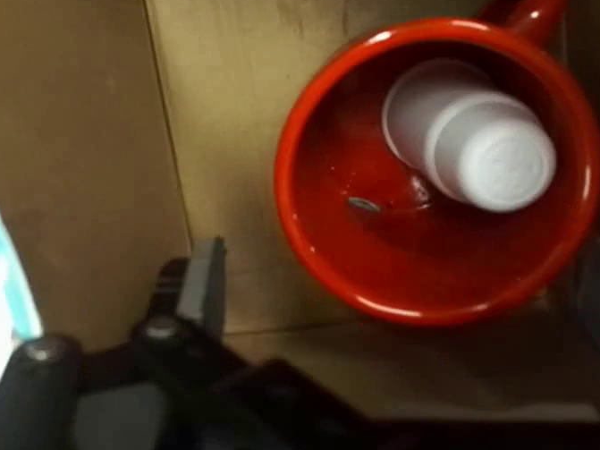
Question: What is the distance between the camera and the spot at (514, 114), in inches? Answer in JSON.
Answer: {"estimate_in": 7.3}

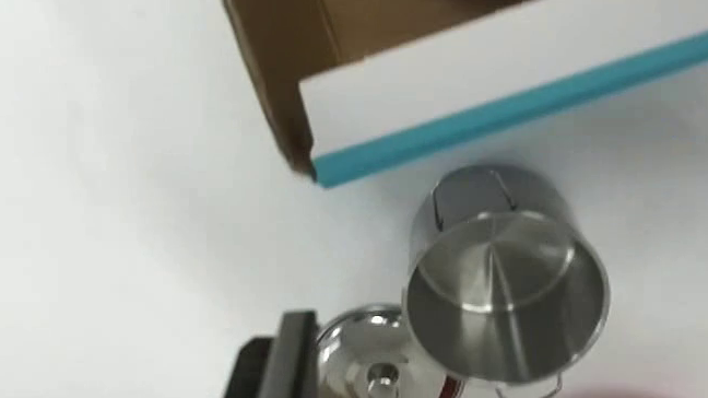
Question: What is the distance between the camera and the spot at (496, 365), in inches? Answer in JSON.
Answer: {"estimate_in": 15.2}

